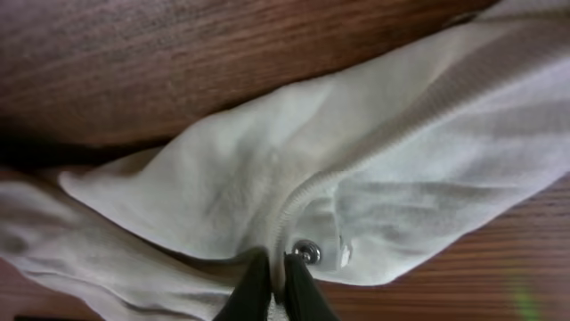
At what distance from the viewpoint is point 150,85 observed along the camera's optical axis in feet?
0.26

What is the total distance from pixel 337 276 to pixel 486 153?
0.264 ft

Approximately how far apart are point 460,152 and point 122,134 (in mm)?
106

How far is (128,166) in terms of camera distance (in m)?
0.11

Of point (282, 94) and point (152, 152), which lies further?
point (152, 152)

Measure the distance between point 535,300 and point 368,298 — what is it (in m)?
0.08

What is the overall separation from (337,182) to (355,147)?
1.5 centimetres

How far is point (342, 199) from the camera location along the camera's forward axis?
100 millimetres

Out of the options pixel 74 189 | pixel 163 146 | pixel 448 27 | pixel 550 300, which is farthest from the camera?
pixel 550 300

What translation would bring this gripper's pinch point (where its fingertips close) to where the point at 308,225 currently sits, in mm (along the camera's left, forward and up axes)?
(-10, 13, 10)

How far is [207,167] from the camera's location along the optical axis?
100mm

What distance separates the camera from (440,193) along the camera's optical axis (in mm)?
91

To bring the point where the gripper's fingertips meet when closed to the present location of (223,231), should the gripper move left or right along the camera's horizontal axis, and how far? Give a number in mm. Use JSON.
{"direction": "left", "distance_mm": 24}

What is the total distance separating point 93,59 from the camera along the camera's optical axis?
7.6 centimetres

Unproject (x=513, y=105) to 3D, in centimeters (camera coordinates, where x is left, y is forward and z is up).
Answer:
(-5.6, 6.9, 1.3)

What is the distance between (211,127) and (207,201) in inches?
1.45

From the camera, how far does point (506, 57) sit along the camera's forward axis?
0.06 meters

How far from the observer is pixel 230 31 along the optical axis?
6.7 centimetres

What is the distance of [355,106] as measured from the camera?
76 millimetres

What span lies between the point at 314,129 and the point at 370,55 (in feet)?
0.08

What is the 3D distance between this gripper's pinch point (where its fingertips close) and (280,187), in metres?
0.03

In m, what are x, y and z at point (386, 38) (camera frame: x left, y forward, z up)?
(-0.023, 0.064, 0.027)

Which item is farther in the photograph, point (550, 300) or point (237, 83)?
point (550, 300)

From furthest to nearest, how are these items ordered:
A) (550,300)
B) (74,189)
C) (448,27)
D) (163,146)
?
(550,300)
(74,189)
(163,146)
(448,27)

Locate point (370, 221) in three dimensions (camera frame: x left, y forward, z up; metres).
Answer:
(-0.032, 0.105, -0.023)

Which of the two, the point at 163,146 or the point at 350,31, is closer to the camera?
the point at 350,31

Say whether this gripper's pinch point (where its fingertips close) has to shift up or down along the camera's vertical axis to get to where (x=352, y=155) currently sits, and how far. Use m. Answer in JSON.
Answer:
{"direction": "up", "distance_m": 0.036}
